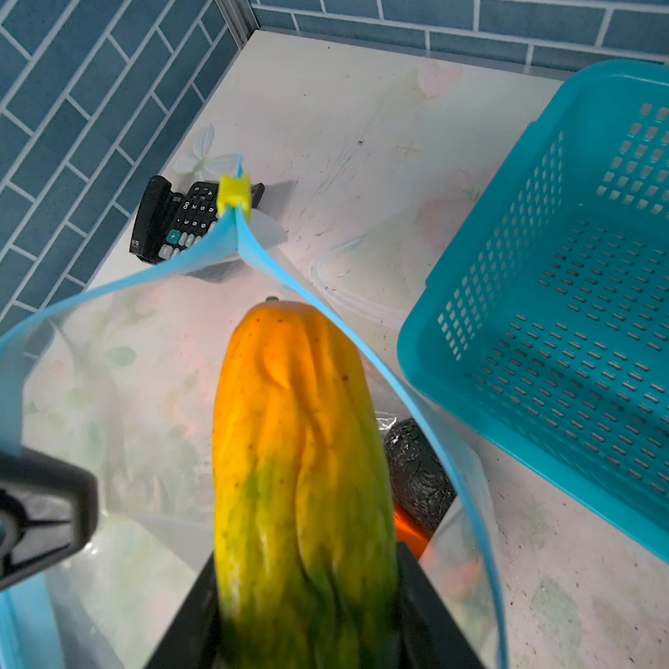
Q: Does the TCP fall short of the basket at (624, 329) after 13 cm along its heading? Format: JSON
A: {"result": true}
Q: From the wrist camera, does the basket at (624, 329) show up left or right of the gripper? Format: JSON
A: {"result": "right"}
